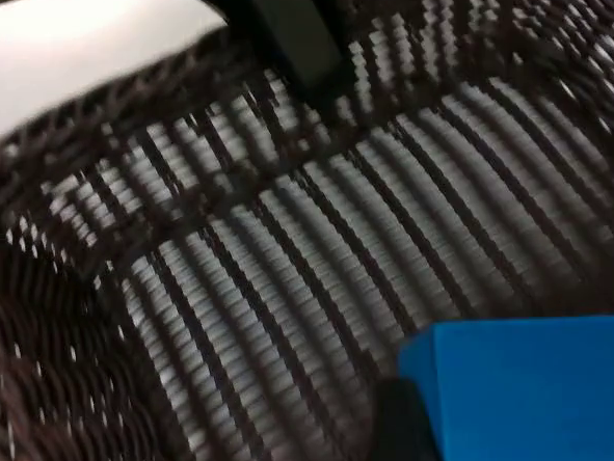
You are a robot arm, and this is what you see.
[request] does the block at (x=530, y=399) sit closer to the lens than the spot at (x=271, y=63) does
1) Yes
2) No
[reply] 1
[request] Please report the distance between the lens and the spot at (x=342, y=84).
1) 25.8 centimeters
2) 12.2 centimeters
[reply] 1
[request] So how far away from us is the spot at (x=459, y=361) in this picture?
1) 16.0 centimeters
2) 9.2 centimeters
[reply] 2
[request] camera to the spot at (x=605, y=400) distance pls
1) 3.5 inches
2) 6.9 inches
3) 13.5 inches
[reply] 1
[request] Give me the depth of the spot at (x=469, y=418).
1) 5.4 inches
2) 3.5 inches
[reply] 2
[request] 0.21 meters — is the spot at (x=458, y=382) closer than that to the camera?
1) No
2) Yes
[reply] 2
